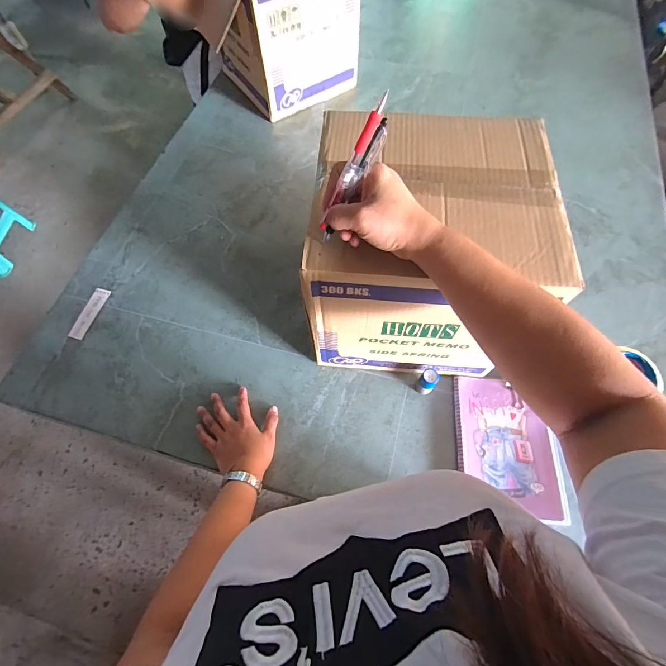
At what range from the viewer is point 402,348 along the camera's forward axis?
21.41 inches

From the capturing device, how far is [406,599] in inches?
7.91

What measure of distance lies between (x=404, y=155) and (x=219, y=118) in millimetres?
724

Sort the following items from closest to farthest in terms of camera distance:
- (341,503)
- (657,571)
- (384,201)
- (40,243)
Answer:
(657,571) < (341,503) < (384,201) < (40,243)

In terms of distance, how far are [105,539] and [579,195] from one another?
179.1cm

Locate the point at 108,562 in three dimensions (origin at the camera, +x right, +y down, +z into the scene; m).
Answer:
(-0.780, 0.797, 1.207)

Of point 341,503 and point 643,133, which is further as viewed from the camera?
point 643,133

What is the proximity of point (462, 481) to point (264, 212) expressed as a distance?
71.7cm

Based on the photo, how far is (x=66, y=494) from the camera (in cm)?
129.3

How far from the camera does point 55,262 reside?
1.84 m

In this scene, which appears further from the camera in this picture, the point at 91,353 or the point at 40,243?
the point at 40,243

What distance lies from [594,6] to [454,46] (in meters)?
0.45

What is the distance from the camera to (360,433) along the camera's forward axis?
59.5cm

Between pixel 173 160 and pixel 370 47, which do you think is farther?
pixel 370 47

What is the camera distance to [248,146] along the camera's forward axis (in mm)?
898

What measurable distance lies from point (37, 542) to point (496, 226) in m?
1.71

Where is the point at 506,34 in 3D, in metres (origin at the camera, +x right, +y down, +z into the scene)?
(0.543, -0.935, 1.090)

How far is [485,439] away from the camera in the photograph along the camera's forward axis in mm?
576

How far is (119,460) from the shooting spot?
4.508 ft

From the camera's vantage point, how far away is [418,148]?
1.496ft

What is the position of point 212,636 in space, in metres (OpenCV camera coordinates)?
(-0.075, 0.190, 0.218)

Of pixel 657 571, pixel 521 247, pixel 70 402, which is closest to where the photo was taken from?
pixel 657 571

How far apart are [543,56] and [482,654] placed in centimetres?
139.7
